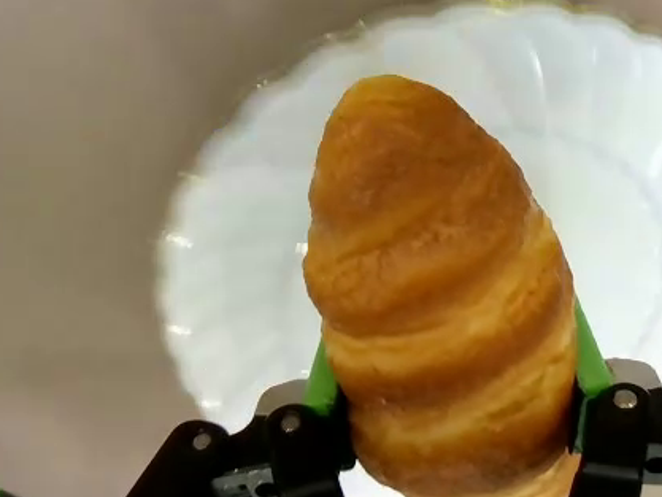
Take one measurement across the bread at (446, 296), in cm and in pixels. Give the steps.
Physical span ~ 4.9 cm
Edges: (323, 332), (566, 262)
Apparent span = sqrt((566 - 323)**2 + (332 - 262)**2) = 253 px
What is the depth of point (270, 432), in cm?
9.4
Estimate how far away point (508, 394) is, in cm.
9.9
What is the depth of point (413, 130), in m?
0.10
